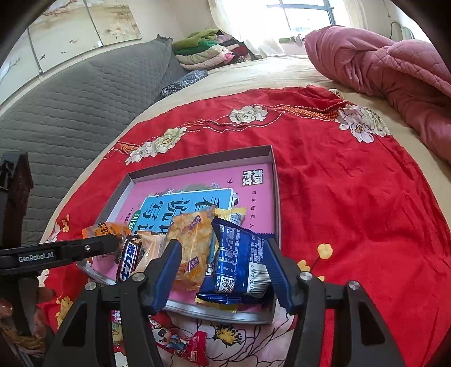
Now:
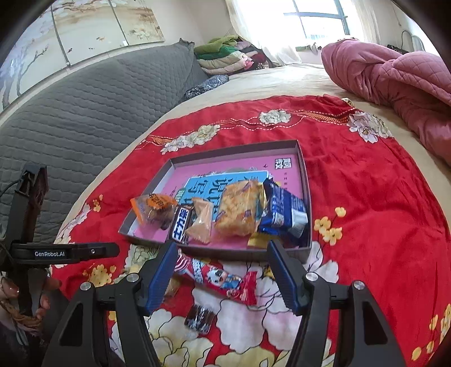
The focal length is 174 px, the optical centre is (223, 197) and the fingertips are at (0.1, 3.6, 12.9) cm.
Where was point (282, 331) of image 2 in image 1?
out of view
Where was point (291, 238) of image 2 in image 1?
[249, 301]
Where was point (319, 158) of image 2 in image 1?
[299, 169]
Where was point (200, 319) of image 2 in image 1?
out of view
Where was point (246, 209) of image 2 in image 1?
[191, 258]
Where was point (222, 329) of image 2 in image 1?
out of view
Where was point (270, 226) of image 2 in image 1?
[214, 293]
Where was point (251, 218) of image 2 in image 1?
[199, 267]
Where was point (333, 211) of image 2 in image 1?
[314, 250]
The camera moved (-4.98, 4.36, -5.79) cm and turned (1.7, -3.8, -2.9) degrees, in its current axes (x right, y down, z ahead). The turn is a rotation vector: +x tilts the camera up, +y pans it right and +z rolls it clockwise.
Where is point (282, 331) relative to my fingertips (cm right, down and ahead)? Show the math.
Match in image 1: out of view, so can't triangulate
Depth ≈ 12.1 cm
Right of the camera ≈ 5.5 cm
Down from the camera ≈ 12.7 cm
From the fingertips = (right, down, depth) - fingertips = (5.5, 12.7, 12.1) - (0.1, 3.6, 12.9) = (5.4, 9.1, -0.8) cm
Would closing now pinch that exact spot? no
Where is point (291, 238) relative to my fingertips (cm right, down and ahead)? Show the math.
Match in image 1: (249, 301)
Lens distortion: too large to triangulate
Depth ≈ 17.9 cm
Right of the camera ≈ 7.6 cm
Down from the camera ≈ 4.5 cm
From the fingertips = (right, down, depth) - fingertips = (7.6, 4.5, 17.9) - (0.1, 3.6, 12.9) = (7.5, 0.9, 5.0) cm
Would closing now pinch that exact spot? no
